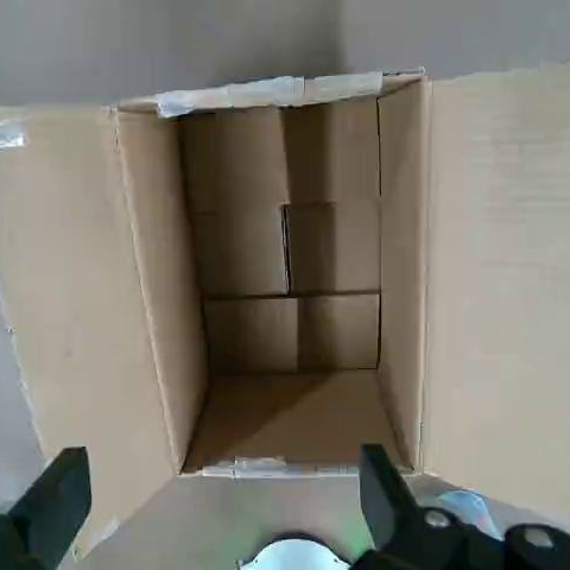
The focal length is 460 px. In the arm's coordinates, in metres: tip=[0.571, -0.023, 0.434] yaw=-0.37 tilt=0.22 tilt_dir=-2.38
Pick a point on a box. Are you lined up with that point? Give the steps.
Box: pixel (499, 163)
Spot straight below the gripper: (281, 223)
Gap right in the picture ≈ 0.153 m
Gap up in the picture ≈ 0.083 m
Picture right, in the arm's axes = (cos(yaw), sin(yaw)) = (cos(-0.37), sin(-0.37)) = (0.932, -0.362)
Picture up, in the arm's axes = (-sin(yaw), cos(yaw)) = (0.362, 0.932)
Move = gap right * picture right + gap up * picture up = 0.153 * (0.932, -0.362) + 0.083 * (0.362, 0.932) = (0.173, 0.022) m
New position = tip + move = (0.571, -0.023) + (0.173, 0.022) = (0.744, -0.001) m
Distance to move = sqrt(0.173^2 + 0.022^2) = 0.174 m
Lined up (within 0.02 m)? 0.174 >= 0.02, so no
